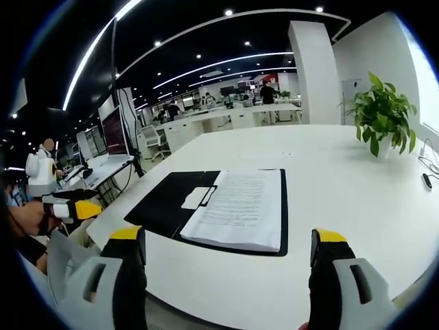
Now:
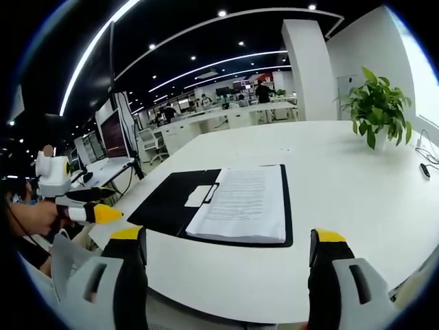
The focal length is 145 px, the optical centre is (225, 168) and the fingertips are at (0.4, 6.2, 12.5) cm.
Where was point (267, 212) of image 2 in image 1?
[264, 219]
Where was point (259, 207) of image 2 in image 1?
[256, 214]
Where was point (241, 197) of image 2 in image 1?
[238, 202]
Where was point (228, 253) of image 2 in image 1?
[223, 259]
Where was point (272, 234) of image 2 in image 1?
[267, 242]
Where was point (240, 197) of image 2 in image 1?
[237, 202]
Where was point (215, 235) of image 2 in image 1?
[209, 240]
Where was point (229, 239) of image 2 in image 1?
[223, 245]
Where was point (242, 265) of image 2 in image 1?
[235, 272]
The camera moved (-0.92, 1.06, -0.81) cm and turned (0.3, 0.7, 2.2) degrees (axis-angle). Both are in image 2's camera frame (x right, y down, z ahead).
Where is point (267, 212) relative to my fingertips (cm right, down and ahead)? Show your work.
Match in image 1: (264, 219)
Lens distortion: small
Without the rotation = (264, 219) rotated by (-0.3, -0.7, -2.2) degrees = (264, 218)
Parallax in y = 218 − 212 = 6 px, too small to triangulate
Depth by eye ≈ 29.4 cm
Right of the camera ≈ 9.2 cm
Down from the camera ≈ 9.5 cm
Offset = (right, down, depth) − fingertips = (9.2, 9.5, 29.4) − (0.4, 6.2, 12.5) = (8.8, 3.3, 16.9) cm
If I closed now, would that point be between the fingertips? no
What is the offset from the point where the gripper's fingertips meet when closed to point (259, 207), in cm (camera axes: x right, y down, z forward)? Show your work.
Match in image 1: (256, 214)
Lens distortion: small
Without the rotation = (256, 214) rotated by (-0.3, -0.7, -2.2) degrees = (256, 214)
Parallax in y = 214 − 207 = 7 px, too small to triangulate
Depth by eye ≈ 31.4 cm
Right of the camera ≈ 7.7 cm
Down from the camera ≈ 8.8 cm
Offset = (right, down, depth) − fingertips = (7.7, 8.8, 31.4) − (0.4, 6.2, 12.5) = (7.3, 2.6, 18.9) cm
If I closed now, would that point be between the fingertips? no
